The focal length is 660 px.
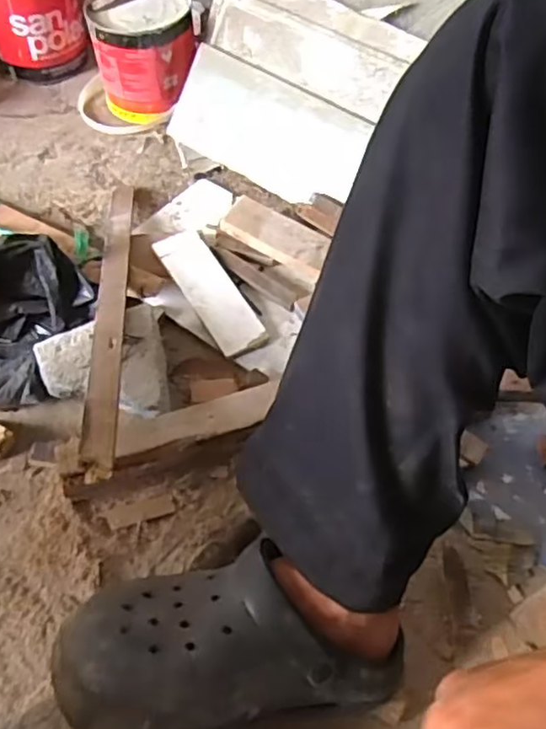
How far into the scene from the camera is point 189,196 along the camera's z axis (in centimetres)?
88.8

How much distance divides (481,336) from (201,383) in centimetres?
41.0

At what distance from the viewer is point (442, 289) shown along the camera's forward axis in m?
0.369

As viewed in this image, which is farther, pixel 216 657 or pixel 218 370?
pixel 218 370

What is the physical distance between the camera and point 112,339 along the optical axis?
66.2 cm

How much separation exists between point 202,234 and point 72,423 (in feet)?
0.928

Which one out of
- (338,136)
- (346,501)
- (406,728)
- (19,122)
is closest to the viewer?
(346,501)

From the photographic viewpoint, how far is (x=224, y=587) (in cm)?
50.6

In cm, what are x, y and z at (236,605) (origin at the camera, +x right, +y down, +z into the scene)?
(-2.5, 16.8, 48.5)

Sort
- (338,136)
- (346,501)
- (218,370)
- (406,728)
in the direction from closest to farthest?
1. (346,501)
2. (406,728)
3. (218,370)
4. (338,136)

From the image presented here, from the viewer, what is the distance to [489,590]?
64.5 cm

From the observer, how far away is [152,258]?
0.805 m

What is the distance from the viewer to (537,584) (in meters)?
0.642

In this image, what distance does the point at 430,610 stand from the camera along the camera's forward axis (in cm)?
63.1

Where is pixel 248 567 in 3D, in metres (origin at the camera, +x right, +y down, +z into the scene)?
(-0.018, 0.149, 0.507)

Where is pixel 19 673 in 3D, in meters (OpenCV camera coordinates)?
(-0.213, 0.257, 0.590)

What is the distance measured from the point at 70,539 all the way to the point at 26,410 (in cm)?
15.3

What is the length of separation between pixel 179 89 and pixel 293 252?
33.2 centimetres

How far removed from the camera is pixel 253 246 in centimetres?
80.6

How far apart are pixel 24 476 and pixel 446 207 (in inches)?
20.26

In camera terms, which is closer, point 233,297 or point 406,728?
point 406,728

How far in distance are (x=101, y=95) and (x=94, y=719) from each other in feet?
2.859

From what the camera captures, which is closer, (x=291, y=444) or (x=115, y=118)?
(x=291, y=444)
